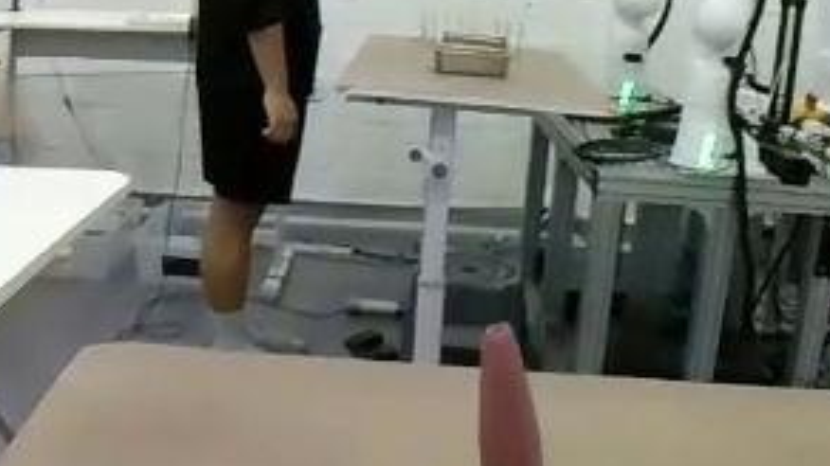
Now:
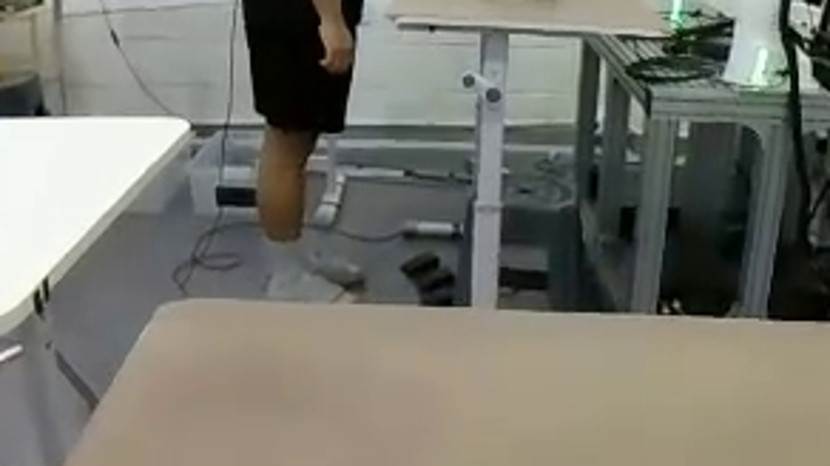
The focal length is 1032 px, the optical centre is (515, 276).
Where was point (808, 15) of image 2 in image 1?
[757, 102]
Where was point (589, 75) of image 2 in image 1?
[538, 157]
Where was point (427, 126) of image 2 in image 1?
[376, 205]
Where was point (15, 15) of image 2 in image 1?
out of view
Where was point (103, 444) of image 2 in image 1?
out of view
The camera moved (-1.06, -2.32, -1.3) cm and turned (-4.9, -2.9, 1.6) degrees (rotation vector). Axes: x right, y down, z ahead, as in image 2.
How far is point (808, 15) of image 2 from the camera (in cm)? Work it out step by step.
In image 1: (757, 102)
Lens distortion: too large to triangulate
Depth ≈ 291.7 cm
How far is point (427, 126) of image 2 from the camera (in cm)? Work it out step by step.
In image 1: (376, 205)
Lens distortion: small
Without the rotation = (376, 205) rotated by (4.9, 2.9, -1.6) degrees = (425, 119)
Disparity in y = 119 − 126 = -7 px, too small to triangulate
Depth ≈ 419.3 cm
